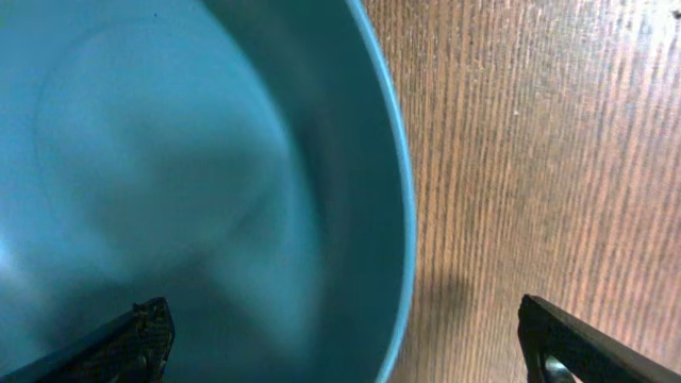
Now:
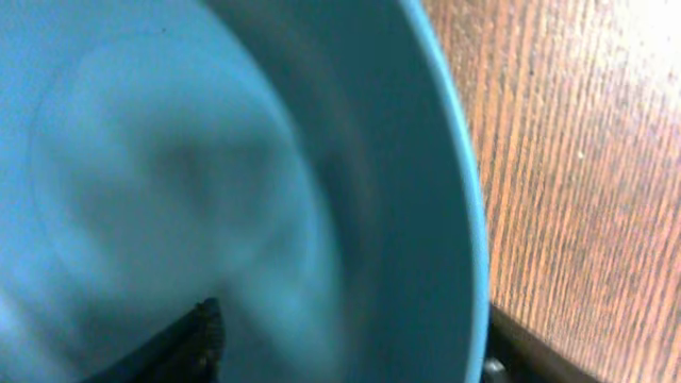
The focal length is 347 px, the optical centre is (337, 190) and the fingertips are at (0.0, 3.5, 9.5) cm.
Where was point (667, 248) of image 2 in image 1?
[591, 190]
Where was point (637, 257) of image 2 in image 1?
[567, 201]
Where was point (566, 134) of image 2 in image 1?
[503, 95]
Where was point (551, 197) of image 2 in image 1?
[494, 151]
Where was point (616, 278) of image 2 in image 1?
[551, 220]
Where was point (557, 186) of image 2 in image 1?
[498, 141]
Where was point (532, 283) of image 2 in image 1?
[483, 227]
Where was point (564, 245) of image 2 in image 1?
[507, 193]
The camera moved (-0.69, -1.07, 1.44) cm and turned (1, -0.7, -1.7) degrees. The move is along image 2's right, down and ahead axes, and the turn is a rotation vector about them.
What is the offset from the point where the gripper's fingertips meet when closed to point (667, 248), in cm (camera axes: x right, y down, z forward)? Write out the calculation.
Match in image 1: (591, 190)
Lens distortion: small
Without the rotation = (591, 190) rotated by (-1, 0.7, 1.7) degrees = (597, 204)
Parallax in x = 597 - 667 = -70 px
Pixels from centre = 597 - 337 = 260 px
Depth = (focal length × move right - pixels from centre × move ahead) / parallax = (347 × (-0.69) - 260 × 1.44) / (-70) = (-239.43 - 374.4) / (-70) = -613.83 / (-70) = 8.8 cm
Right of the camera ≈ 8.5 cm
Down from the camera ≈ 1.5 cm
Offset = (right, down, depth) - fingertips = (8.5, 1.5, 8.8) - (0.0, 3.5, 9.5) = (8.5, -2.0, -0.7) cm
Between the fingers? no
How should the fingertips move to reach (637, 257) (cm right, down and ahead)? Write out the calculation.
Match in image 1: (567, 201)
Lens distortion: small
Without the rotation = (567, 201) rotated by (-1, 0.7, 1.7) degrees = (573, 214)
Parallax in x = 573 - 637 = -64 px
Pixels from centre = 573 - 337 = 236 px
Depth = (focal length × move right - pixels from centre × move ahead) / parallax = (347 × (-0.69) - 236 × 1.44) / (-64) = (-239.43 - 339.84) / (-64) = -579.27 / (-64) = 9.1 cm
Right of the camera ≈ 8.0 cm
Down from the camera ≈ 1.8 cm
Offset = (right, down, depth) - fingertips = (8.0, 1.8, 9.1) - (0.0, 3.5, 9.5) = (8.0, -1.7, -0.4) cm
Between the fingers? no
